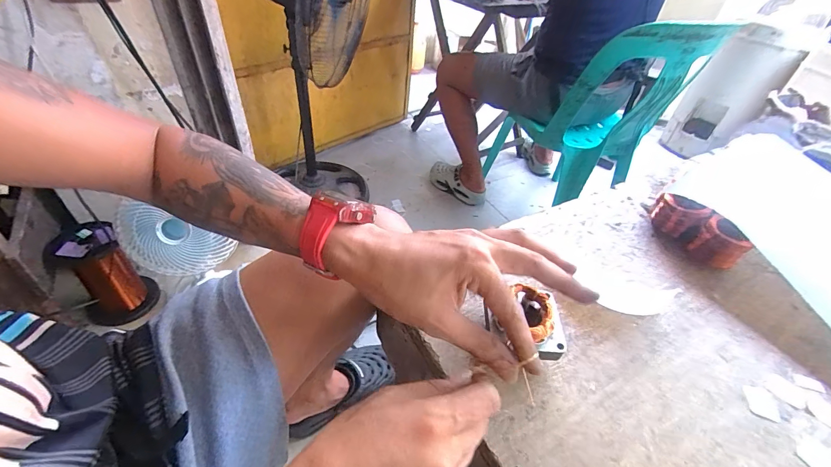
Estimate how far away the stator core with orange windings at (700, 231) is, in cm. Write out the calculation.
Opposite edges: (654, 201), (740, 258)
True size: about 12.0 cm
Apparent size = sqrt((740 - 654)^2 + (258 - 201)^2) = 103 px
Focal length: about 370 px
Depth = focal length * true size / apparent size = 370 * 12.0 / 103 = 43.1 cm
